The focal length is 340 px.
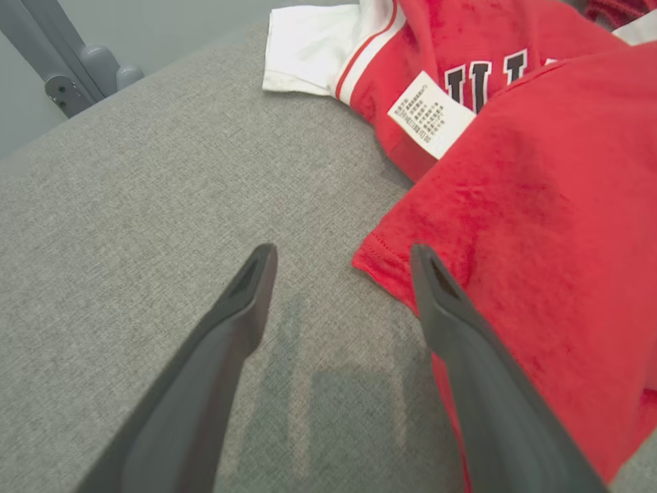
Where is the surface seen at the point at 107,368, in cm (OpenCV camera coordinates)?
(-9.4, 5.2, 14.2)

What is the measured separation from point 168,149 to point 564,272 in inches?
8.10

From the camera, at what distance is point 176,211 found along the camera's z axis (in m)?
0.18

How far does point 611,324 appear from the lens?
0.10 metres

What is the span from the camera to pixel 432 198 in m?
0.14

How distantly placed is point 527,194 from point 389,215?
0.06 m

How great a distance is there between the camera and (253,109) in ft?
0.69

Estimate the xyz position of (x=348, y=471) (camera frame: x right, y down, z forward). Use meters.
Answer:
(0.008, 0.087, 0.129)

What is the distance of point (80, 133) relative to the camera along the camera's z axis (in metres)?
0.21

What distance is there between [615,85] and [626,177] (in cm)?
4.4

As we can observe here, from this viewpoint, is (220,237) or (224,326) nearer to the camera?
(224,326)

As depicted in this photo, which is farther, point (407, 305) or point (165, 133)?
point (165, 133)

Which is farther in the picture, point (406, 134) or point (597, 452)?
point (406, 134)

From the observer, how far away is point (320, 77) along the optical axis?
0.693 ft

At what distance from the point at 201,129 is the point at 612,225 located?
0.686 feet

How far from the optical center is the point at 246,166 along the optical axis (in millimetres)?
190

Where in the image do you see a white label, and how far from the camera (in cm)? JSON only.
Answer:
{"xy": [430, 114], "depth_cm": 14.5}

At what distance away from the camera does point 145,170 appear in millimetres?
191
